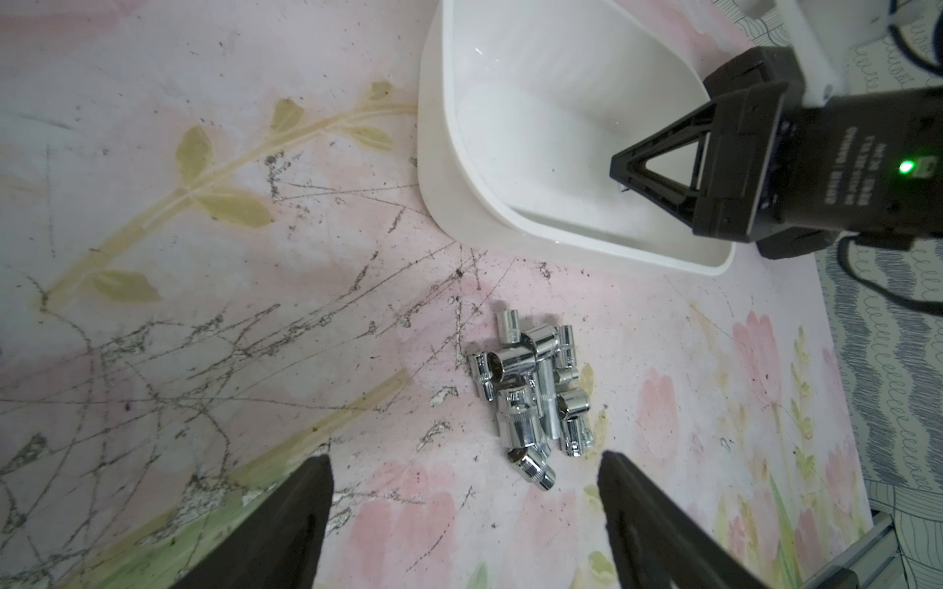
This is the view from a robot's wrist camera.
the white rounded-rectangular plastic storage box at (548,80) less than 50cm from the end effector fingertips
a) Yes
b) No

a) Yes

